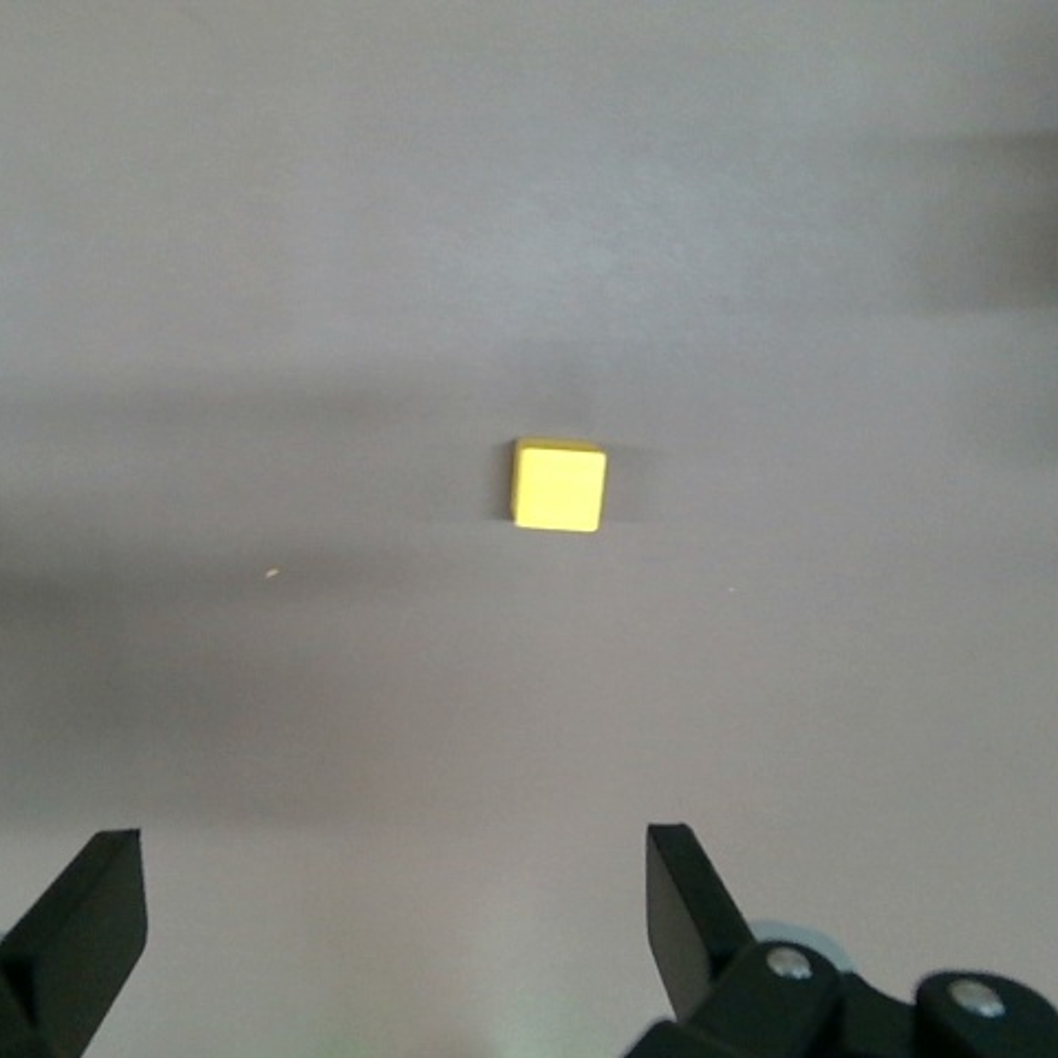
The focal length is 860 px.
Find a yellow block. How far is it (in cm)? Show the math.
Position in the image: (558, 486)
Edge pixels: (513, 481), (603, 488)
Size in pixels = sqrt((603 - 513)**2 + (488 - 481)**2) = 90 px
Physical size ~ 5.5 cm
Distance = focal length * physical size / size in pixels = 860 * 5.5 / 90 = 52.6 cm
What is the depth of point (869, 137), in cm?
50.8
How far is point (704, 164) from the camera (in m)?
0.51
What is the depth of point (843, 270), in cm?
52.6
